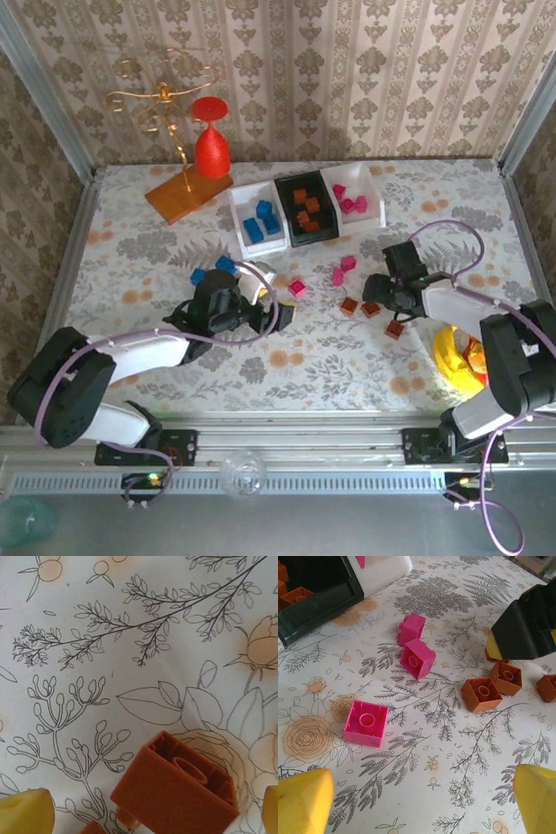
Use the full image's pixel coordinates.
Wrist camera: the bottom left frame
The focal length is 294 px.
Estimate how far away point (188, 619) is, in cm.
11.0
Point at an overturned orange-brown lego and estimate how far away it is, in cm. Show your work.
Location: (175, 797)
Edge pixels: (131, 764), (221, 833)
Span in the image = sqrt((221 - 131)^2 + (833 - 764)^2) = 113 px
Physical span ≈ 3.1 cm
Depth = focal length * physical span / span in the image = 294 * 3.1 / 113 = 8.1 cm
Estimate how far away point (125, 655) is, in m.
0.12
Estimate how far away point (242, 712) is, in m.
0.11
